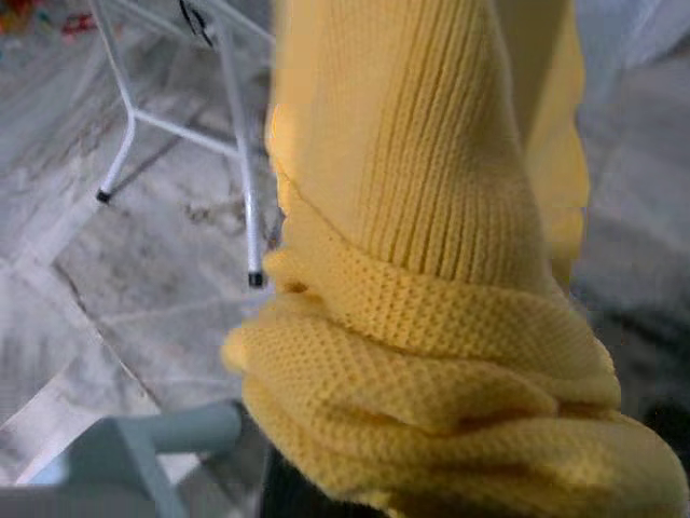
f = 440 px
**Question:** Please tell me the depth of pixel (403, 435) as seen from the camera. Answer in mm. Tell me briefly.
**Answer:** 65 mm.

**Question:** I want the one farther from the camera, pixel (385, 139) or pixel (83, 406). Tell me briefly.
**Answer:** Pixel (83, 406), I'd say.

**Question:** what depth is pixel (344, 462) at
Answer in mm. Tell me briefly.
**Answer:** Approximately 64 mm.

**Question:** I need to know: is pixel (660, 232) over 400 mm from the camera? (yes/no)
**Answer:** Yes.

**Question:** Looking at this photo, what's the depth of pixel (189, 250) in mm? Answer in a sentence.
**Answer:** It's roughly 924 mm from the lens.

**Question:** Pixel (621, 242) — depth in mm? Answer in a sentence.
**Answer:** It's 720 mm away.

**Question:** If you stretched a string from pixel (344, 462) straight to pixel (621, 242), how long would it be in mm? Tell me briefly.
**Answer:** About 802 mm, straight-line.

